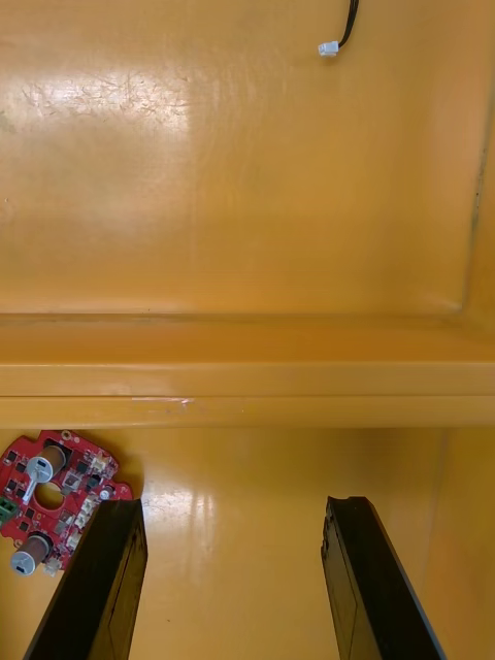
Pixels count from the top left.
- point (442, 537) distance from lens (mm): 253
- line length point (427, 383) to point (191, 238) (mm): 134
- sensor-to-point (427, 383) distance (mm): 172
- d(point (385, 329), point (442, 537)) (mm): 148
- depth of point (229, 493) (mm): 256
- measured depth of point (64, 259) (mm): 218
